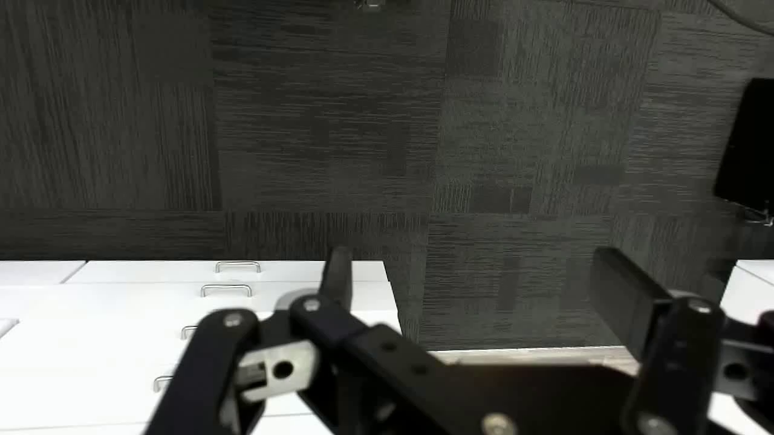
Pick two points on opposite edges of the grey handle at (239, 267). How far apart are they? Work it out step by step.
Real size: about 12.4 cm
Endpoints: (215, 267), (260, 267)
Apparent size = 260 - 215 = 45 px
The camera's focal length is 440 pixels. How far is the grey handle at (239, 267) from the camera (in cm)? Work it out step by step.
Depth = focal length * real size / apparent size = 440 * 12.4 / 45 = 121.2 cm
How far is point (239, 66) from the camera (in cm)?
114.5
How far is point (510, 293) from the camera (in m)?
1.545
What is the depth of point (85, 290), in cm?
107.0
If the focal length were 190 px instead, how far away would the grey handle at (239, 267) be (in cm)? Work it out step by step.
Depth = focal length * real size / apparent size = 190 * 12.4 / 45 = 52.4 cm
